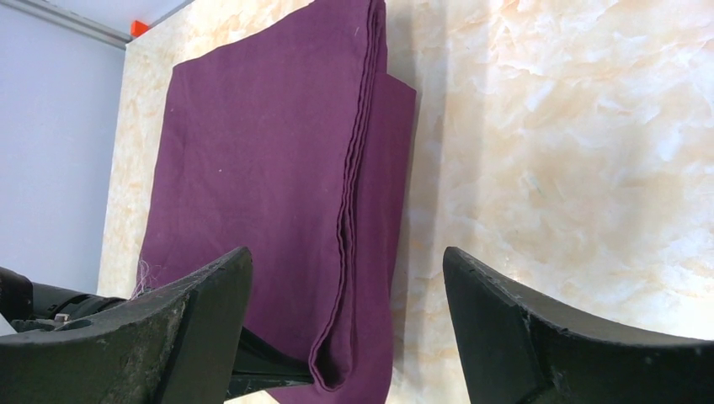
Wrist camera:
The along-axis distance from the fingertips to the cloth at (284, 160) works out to 17.1 centimetres.
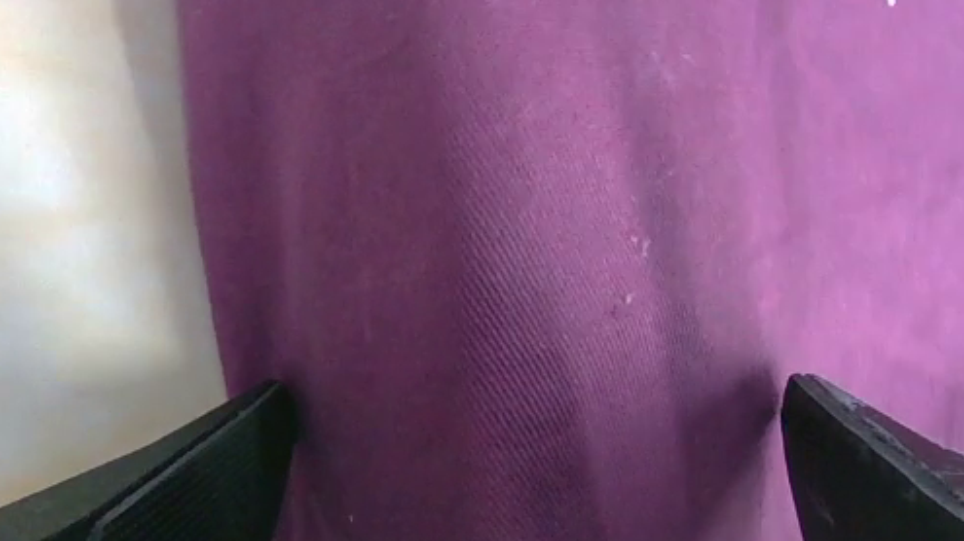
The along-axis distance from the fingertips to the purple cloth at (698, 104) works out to 3.8 centimetres.
